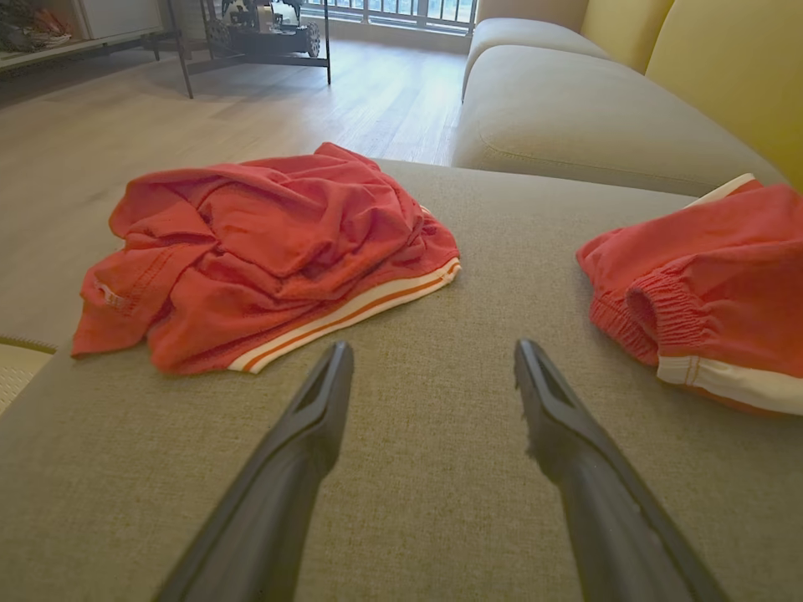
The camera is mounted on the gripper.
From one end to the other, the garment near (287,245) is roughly 225 mm.
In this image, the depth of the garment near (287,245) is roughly 243 mm.
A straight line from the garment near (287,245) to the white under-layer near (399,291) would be 71 mm long.
